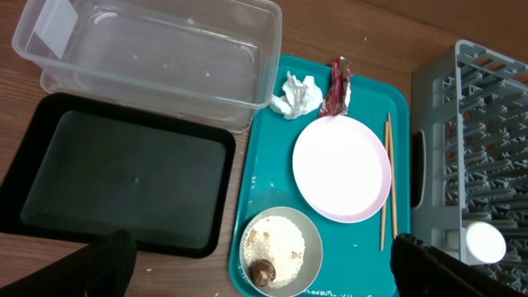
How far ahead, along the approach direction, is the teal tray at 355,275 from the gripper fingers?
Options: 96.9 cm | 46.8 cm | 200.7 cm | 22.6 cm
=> 22.6 cm
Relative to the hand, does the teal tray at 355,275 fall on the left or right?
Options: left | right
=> right
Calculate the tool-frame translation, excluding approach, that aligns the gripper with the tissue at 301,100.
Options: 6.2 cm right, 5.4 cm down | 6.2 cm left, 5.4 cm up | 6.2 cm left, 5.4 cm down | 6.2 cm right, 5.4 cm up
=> 6.2 cm right, 5.4 cm down
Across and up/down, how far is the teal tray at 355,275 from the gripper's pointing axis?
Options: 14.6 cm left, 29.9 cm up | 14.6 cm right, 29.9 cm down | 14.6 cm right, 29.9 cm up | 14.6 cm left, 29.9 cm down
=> 14.6 cm right, 29.9 cm down
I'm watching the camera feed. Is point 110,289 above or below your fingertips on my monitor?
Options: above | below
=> below
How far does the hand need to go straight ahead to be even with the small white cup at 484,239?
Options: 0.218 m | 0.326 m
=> 0.218 m
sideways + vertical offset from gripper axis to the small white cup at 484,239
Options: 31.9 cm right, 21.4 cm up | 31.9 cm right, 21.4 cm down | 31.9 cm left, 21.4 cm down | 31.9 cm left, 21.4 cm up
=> 31.9 cm right, 21.4 cm down
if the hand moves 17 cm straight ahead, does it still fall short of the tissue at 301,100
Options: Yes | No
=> Yes
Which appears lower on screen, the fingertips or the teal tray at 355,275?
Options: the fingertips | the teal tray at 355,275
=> the teal tray at 355,275
